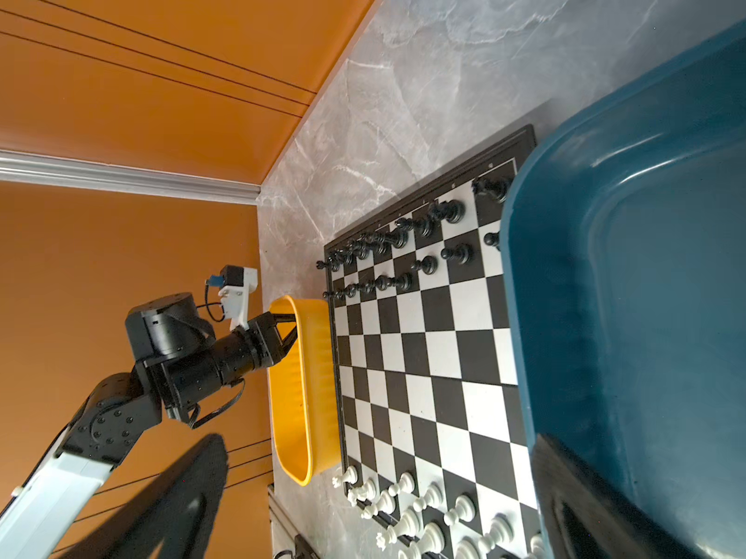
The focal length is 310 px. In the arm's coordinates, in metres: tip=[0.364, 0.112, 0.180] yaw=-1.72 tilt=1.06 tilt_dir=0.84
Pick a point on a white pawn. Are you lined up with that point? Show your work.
White pawn: at (432, 499)
Going straight down, the gripper lands at: (595, 367)
Gap right in the image ≈ -0.122 m
Gap up in the image ≈ -0.130 m
Image right, in the arm's axes = (cos(yaw), sin(yaw)) = (cos(-1.72), sin(-1.72)) = (-0.149, -0.989)
Image up, in the arm's axes = (-sin(yaw), cos(yaw)) = (0.989, -0.149)
Move = gap right * image right + gap up * image up = -0.122 * (-0.149, -0.989) + (-0.130) * (0.989, -0.149) = (-0.110, 0.140) m
Target = tip + move = (0.364, 0.112) + (-0.110, 0.140) = (0.254, 0.252) m
Length of the move = sqrt((-0.110)^2 + 0.140^2) = 0.178 m
Lined up (within 0.02 m)? 0.178 >= 0.02, so no
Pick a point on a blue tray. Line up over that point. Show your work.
Blue tray: at (668, 218)
Going straight down, the gripper lands at: (595, 367)
Gap right in the image ≈ 0.033 m
Gap up in the image ≈ 0.076 m
Image right, in the arm's axes = (cos(yaw), sin(yaw)) = (cos(-1.72), sin(-1.72)) = (-0.149, -0.989)
Image up, in the arm's axes = (-sin(yaw), cos(yaw)) = (0.989, -0.149)
Move = gap right * image right + gap up * image up = 0.033 * (-0.149, -0.989) + 0.076 * (0.989, -0.149) = (0.070, -0.044) m
Target = tip + move = (0.364, 0.112) + (0.070, -0.044) = (0.434, 0.068) m
Length of the move = sqrt(0.070^2 + (-0.044)^2) = 0.083 m
Lined up to begin with (within 0.02 m)? 0.083 >= 0.02, so no
